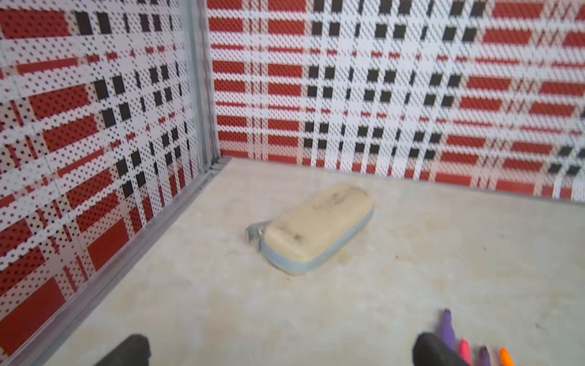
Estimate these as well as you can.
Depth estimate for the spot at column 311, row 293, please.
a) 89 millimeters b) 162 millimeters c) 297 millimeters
c) 297 millimeters

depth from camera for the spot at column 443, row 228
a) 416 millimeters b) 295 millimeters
a) 416 millimeters

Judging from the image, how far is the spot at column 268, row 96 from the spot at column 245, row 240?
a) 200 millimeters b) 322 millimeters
b) 322 millimeters

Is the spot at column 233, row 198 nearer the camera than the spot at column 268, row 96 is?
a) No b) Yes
b) Yes

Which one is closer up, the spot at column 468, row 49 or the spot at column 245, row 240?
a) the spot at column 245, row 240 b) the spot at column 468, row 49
a) the spot at column 245, row 240

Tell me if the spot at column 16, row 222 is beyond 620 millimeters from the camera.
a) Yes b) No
b) No

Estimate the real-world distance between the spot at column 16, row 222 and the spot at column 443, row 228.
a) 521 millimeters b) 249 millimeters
a) 521 millimeters

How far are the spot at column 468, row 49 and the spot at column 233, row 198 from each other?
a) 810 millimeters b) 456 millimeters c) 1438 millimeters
b) 456 millimeters

